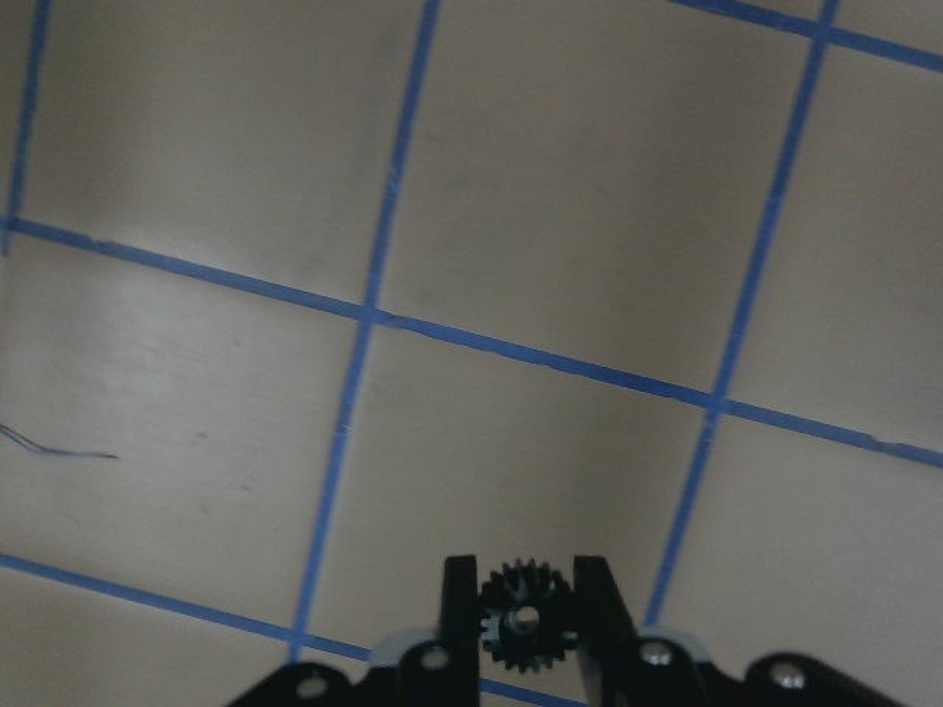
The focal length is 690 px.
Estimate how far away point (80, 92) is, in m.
0.444
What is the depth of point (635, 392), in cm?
45.8
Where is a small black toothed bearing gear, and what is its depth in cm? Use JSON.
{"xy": [525, 597], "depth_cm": 14.0}
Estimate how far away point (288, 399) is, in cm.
46.9
